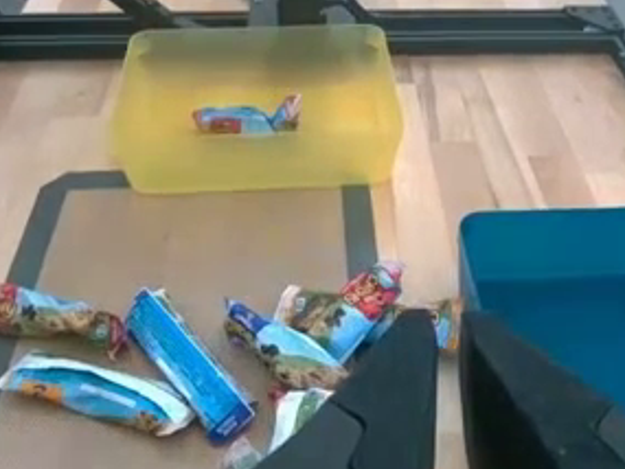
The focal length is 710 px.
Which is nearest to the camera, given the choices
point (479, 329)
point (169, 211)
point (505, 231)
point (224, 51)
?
point (479, 329)

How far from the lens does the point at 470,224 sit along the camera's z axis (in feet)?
1.722

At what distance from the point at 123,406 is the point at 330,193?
10.45 inches

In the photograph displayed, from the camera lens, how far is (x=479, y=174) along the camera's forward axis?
0.659 meters

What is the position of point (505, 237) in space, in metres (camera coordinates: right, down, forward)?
(0.149, 0.002, 0.534)

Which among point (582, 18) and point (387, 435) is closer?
point (387, 435)

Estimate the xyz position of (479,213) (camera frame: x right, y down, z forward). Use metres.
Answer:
(0.125, -0.016, 0.521)

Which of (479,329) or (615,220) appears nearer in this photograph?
(479,329)

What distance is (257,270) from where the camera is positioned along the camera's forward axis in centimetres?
57.8

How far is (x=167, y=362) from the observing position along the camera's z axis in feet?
1.625

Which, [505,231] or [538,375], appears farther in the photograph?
[505,231]

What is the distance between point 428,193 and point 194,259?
0.216 meters

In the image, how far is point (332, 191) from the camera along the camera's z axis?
0.644 m

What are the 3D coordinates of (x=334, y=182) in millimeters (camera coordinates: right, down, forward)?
(22, -47, 645)

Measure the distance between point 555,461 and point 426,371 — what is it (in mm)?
21

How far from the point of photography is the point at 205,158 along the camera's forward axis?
619 millimetres

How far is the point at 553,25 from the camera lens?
0.824 m

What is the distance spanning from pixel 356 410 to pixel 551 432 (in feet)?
0.064

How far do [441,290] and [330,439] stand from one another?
1.652 feet

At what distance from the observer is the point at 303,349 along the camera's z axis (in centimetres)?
47.7

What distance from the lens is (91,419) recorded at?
19.09 inches

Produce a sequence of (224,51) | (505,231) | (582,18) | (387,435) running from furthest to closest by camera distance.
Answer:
(582,18) → (224,51) → (505,231) → (387,435)

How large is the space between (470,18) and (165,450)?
61.6cm
